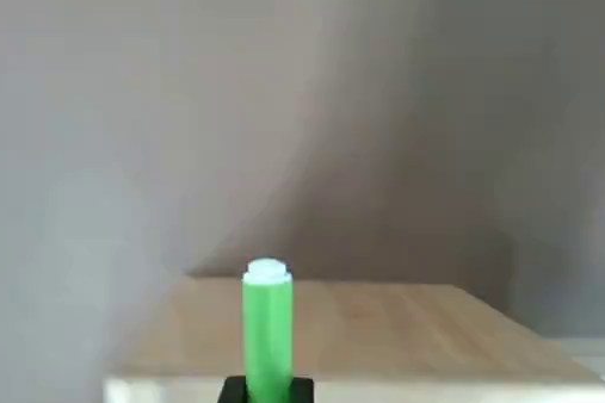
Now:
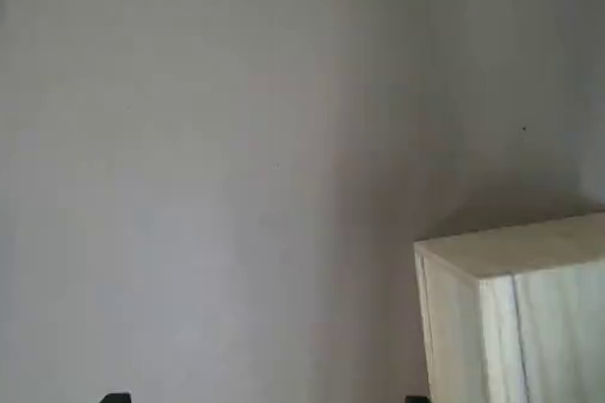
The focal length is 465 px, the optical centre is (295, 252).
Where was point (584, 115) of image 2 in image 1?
[417, 151]
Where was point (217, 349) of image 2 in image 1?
out of view
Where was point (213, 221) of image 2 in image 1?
out of view
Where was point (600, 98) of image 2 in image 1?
[441, 134]
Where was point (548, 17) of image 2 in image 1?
[392, 12]
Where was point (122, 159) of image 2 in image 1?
out of view
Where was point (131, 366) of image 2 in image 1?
out of view
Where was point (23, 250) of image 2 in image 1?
out of view
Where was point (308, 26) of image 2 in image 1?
out of view
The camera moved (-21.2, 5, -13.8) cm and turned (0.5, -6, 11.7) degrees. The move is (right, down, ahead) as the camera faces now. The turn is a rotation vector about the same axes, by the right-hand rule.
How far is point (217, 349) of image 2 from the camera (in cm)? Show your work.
In image 1: out of view, so can't triangulate
Estimated depth ≈ 59.6 cm
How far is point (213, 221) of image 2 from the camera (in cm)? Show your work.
In image 1: out of view, so can't triangulate
Estimated depth ≈ 57.0 cm
